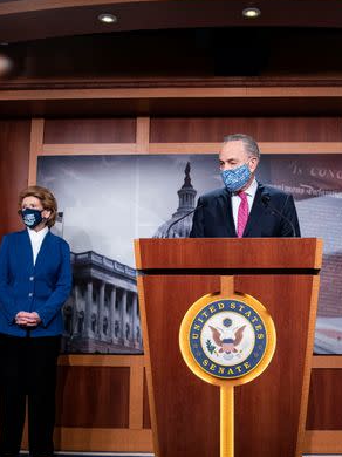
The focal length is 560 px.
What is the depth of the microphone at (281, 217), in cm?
230.9
